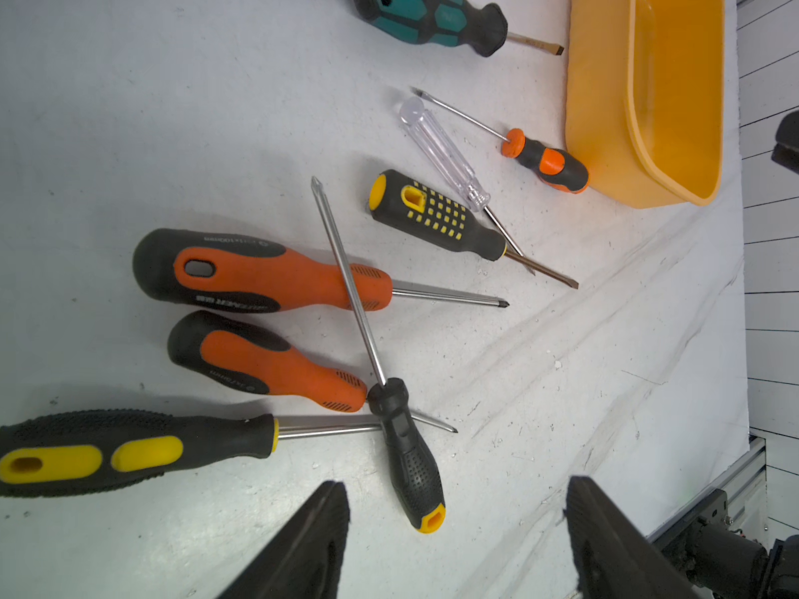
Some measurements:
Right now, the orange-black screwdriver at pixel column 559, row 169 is twenty-three centimetres from the gripper tips.
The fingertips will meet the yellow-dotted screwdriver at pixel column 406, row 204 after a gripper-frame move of two centimetres left, five centimetres up and eleven centimetres forward.
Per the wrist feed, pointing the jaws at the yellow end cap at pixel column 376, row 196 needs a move up.
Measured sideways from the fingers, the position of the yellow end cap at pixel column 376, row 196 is four centimetres left.
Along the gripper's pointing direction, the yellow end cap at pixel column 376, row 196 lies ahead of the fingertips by twelve centimetres.
